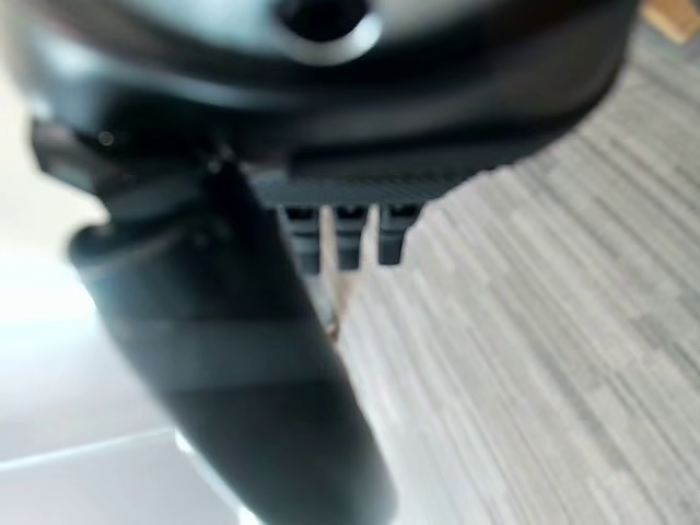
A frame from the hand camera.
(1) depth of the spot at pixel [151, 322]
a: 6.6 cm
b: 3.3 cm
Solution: a
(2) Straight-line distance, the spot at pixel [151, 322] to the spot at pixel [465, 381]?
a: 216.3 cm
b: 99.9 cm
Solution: b
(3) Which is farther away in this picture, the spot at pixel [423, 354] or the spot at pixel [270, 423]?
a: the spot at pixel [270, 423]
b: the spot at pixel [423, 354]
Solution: b
